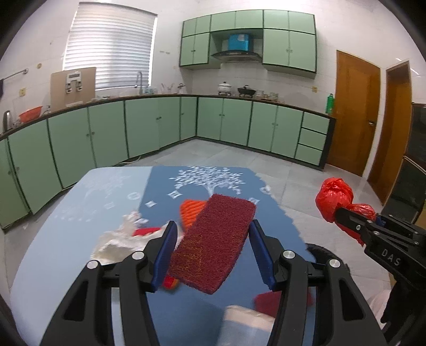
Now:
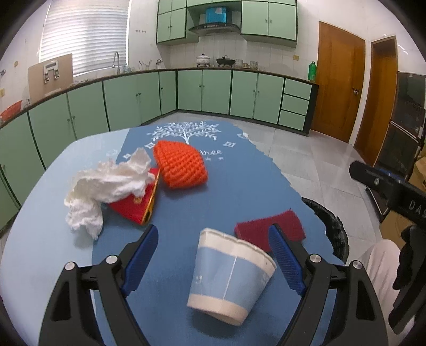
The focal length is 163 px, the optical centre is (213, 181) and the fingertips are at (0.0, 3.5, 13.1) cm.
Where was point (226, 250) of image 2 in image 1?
[247, 323]
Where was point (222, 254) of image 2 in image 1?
[243, 326]
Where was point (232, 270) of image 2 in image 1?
[250, 339]
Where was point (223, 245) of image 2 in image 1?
[245, 319]
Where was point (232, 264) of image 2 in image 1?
[251, 334]
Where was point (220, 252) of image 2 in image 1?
[242, 324]
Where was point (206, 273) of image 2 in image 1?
[230, 342]
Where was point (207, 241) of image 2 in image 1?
[233, 317]
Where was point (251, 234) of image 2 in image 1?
[269, 305]
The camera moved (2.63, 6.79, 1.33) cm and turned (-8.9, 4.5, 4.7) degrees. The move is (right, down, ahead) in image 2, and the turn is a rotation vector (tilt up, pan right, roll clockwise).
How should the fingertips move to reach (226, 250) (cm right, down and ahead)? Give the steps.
Same point in image 1: (247, 323)
Lens distortion: too large to triangulate
Depth by eye ≈ 13.4 cm
Right of the camera ≈ 1.1 cm
Down from the camera ≈ 6.1 cm
Offset = (right, down, depth) − fingertips = (1.1, 6.1, 13.4) − (0.0, 3.5, 13.1) = (1.1, 2.6, 0.3) cm
Is that point where the fingertips would close? no
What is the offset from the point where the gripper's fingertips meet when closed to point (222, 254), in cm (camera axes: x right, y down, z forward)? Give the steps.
Same point in image 1: (243, 326)
Lens distortion: too large to triangulate
Depth by eye ≈ 12.9 cm
Right of the camera ≈ 0.8 cm
Down from the camera ≈ 6.3 cm
Offset = (right, down, depth) − fingertips = (0.8, 6.3, 12.9) − (0.0, 3.5, 13.1) = (0.8, 2.8, -0.2) cm
Is that point where the fingertips would close? no
